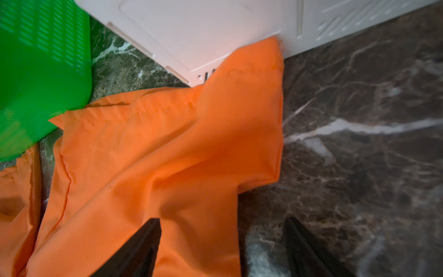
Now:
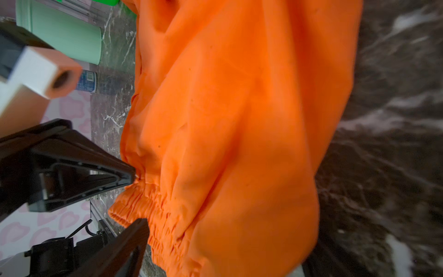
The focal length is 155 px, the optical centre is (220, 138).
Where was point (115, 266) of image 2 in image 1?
on the gripper
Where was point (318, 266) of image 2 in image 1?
on the gripper
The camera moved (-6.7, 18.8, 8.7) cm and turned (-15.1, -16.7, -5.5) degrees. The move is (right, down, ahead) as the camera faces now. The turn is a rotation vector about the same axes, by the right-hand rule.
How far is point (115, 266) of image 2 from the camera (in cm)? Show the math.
Same point in image 1: it moves with the camera, so can't triangulate
Estimated depth ≈ 6.8 cm
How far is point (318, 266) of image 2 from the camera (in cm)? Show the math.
Same point in image 1: it moves with the camera, so can't triangulate
Estimated depth ≈ 7.7 cm
